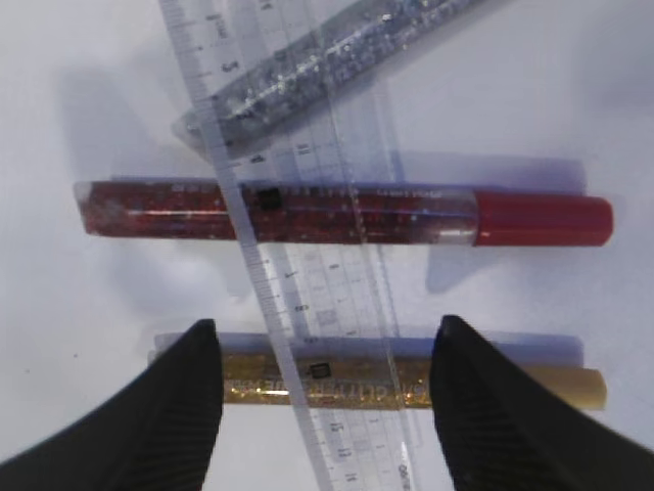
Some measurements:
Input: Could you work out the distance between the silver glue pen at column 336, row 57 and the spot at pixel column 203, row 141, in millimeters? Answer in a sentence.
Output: The segment joining the silver glue pen at column 336, row 57 and the spot at pixel column 203, row 141 has a length of 36 millimeters.
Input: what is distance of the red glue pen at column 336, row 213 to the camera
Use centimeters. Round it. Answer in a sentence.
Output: Measured from the camera, the red glue pen at column 336, row 213 is 12 centimeters away.
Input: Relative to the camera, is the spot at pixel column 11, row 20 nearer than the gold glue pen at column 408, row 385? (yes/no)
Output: Yes
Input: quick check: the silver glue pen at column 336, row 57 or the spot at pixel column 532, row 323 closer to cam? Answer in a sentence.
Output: Of the silver glue pen at column 336, row 57 and the spot at pixel column 532, row 323, nearest the camera position is the silver glue pen at column 336, row 57.
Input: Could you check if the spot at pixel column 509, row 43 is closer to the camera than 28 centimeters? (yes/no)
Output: Yes
